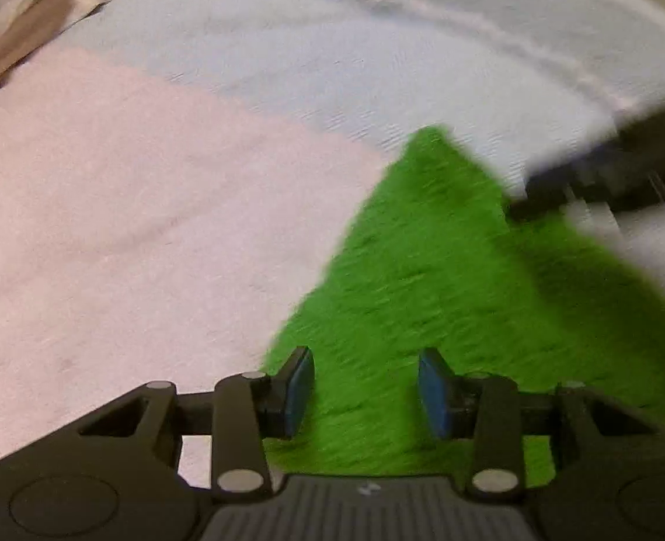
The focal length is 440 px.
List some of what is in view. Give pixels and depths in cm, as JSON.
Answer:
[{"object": "green cloth", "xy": [439, 278], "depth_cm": 24.1}]

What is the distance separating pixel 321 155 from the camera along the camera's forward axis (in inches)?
11.77

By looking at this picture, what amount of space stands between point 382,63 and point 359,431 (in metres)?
0.310

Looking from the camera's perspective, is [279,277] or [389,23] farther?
[389,23]

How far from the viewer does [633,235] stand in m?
0.279

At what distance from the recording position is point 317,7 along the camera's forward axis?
402 millimetres

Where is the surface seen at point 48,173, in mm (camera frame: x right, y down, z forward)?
(-230, -75, 284)

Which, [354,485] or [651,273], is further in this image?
[651,273]

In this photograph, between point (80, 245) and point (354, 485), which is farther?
point (80, 245)

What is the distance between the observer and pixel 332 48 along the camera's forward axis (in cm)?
36.5

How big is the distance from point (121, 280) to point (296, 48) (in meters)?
0.258

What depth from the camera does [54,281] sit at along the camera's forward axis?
0.243 meters

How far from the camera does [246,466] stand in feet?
0.231

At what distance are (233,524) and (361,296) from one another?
188 mm

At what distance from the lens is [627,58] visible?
0.422 metres

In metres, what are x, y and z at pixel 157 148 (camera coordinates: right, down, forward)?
(-0.134, -0.091, 0.298)

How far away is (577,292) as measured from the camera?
0.238 metres

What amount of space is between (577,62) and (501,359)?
38.8 centimetres
